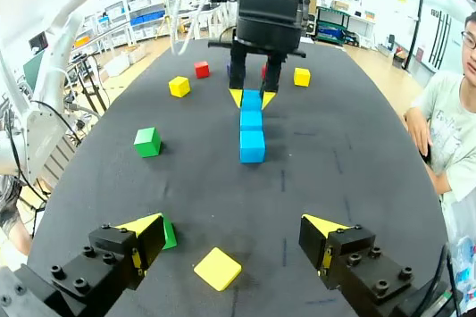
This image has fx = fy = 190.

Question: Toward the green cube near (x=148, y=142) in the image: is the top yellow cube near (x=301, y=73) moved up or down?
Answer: Down.

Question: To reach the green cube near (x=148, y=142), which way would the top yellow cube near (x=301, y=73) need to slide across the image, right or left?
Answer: Left.

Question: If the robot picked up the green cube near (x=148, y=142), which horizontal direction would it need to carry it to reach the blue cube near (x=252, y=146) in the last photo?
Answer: Right.

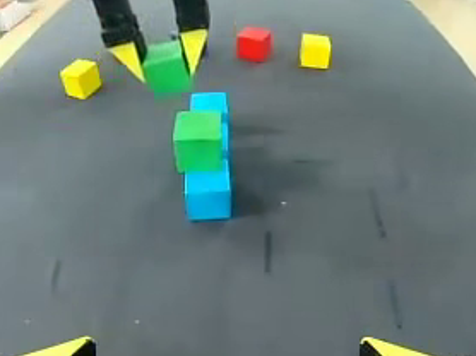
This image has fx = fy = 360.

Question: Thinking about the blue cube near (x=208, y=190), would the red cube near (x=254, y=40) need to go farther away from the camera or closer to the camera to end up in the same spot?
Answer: Closer.

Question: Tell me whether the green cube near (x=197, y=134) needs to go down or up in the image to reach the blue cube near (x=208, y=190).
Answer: Down.

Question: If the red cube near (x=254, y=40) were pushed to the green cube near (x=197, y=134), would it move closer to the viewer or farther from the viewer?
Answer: Closer.

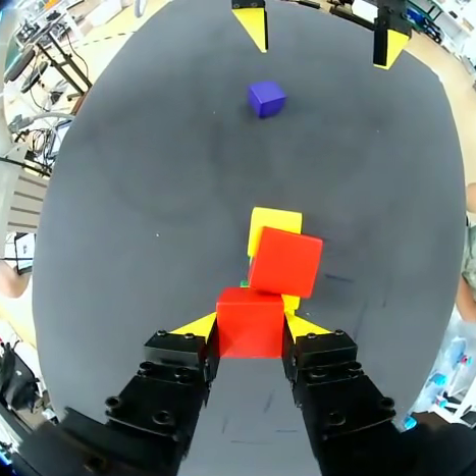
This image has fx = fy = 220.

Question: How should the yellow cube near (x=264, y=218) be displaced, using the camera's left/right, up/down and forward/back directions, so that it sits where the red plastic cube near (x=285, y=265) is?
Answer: Right: 0.008 m, down: 0.024 m, back: 0.031 m.

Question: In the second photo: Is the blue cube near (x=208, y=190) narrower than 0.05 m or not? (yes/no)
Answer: Yes.

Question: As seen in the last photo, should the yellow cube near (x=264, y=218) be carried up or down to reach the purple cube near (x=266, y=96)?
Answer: Up.

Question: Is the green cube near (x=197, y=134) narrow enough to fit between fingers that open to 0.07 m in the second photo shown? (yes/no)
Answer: Yes.

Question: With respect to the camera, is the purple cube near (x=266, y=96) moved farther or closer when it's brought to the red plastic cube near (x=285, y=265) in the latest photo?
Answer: Closer.

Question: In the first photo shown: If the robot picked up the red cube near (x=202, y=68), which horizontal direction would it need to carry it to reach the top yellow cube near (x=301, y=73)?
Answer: Right.

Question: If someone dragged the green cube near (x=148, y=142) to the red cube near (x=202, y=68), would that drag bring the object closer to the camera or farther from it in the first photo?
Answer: Farther.

